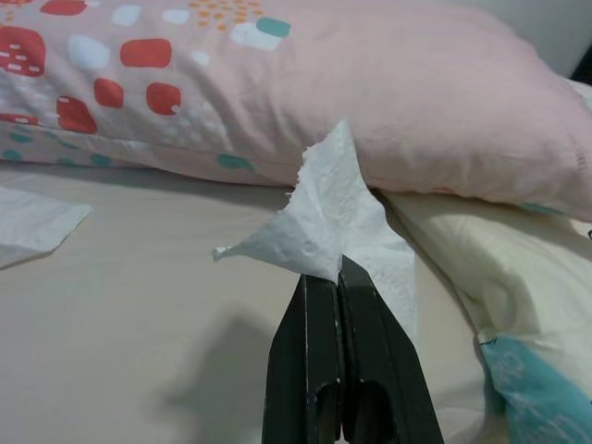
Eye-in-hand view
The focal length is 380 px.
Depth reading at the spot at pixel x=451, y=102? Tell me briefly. About 28.8 centimeters from the camera.
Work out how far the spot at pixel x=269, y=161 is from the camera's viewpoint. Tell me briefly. Its depth is about 29.9 centimeters.
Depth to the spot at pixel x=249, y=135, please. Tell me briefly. About 28.5 centimeters.
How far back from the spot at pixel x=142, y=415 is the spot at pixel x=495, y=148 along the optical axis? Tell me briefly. That's about 8.9 centimeters.
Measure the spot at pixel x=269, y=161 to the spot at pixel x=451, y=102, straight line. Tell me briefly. Around 14.7 centimeters, point to point.
